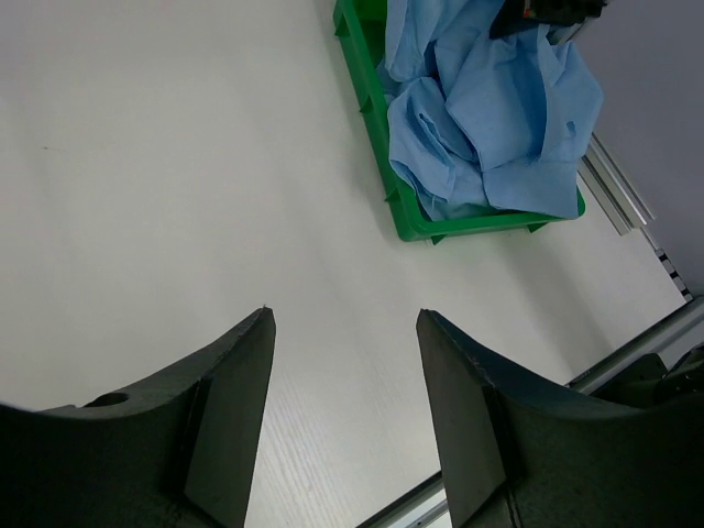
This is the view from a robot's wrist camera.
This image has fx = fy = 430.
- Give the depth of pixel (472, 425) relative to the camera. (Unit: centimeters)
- 8.9 centimeters.
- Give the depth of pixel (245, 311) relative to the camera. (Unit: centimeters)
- 40.0 centimeters.
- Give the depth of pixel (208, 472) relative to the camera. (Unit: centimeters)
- 8.3 centimeters.
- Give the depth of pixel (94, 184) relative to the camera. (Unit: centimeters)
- 39.6 centimeters.
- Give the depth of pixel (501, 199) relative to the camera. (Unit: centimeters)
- 47.9 centimeters.
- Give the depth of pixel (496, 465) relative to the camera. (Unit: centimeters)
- 7.5 centimeters.
